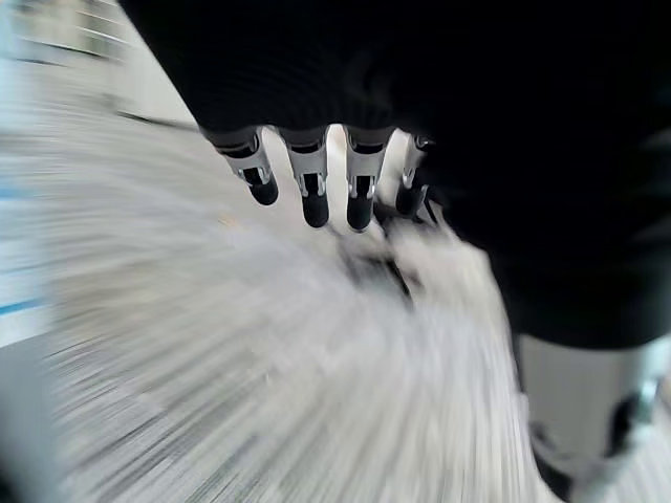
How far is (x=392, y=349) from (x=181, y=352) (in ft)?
2.147

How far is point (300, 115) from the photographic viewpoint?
0.292 feet

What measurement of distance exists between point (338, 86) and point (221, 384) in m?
0.845

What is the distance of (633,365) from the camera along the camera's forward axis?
6.8cm

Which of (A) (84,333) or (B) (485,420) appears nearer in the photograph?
(A) (84,333)

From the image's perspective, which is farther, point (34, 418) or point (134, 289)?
point (134, 289)

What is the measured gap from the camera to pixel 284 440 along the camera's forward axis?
74.0 centimetres

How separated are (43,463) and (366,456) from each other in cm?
63.1

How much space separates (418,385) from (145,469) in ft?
2.441

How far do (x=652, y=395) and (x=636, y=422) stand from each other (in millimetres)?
10

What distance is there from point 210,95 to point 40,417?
38.2cm

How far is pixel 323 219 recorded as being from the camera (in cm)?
19.4

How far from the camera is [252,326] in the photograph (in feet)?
3.199

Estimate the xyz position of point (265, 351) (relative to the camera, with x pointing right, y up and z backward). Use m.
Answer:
(-0.218, -0.230, -0.921)

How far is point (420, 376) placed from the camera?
1.065 meters

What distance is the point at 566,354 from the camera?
72 millimetres

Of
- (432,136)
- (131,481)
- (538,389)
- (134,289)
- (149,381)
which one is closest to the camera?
(432,136)

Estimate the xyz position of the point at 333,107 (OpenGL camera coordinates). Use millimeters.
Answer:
(-2, 41, -81)

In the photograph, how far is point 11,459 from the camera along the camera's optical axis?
11.66 inches

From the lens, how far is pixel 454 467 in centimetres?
84.6

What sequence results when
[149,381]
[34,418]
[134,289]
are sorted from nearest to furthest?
[34,418]
[149,381]
[134,289]

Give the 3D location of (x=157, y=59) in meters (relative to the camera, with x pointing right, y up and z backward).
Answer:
(-0.046, 0.052, -0.080)

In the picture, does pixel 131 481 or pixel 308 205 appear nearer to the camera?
pixel 308 205
